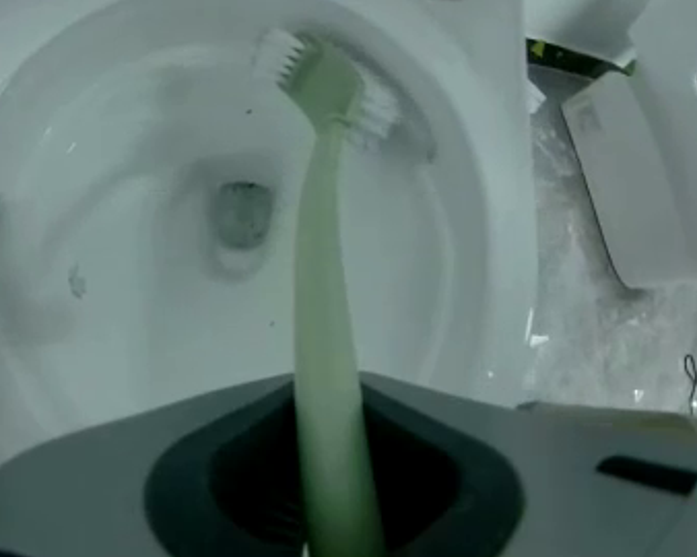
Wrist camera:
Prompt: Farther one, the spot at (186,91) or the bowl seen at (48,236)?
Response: the spot at (186,91)

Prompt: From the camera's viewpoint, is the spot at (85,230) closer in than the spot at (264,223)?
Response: yes

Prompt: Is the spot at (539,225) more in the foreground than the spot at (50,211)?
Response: no

